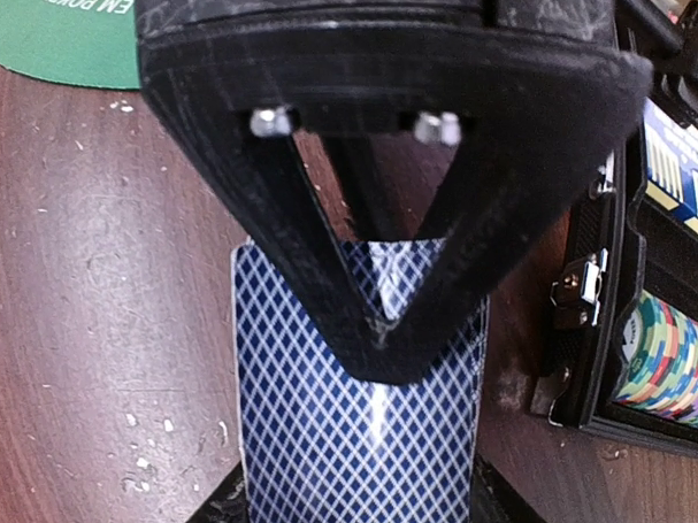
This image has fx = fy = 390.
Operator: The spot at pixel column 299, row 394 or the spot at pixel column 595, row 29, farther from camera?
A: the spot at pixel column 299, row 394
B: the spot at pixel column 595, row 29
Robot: A: the spot at pixel column 299, row 394
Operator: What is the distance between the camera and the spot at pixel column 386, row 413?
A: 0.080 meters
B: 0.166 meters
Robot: A: 0.080 meters
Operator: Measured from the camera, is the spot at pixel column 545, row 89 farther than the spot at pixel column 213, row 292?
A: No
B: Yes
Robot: A: No
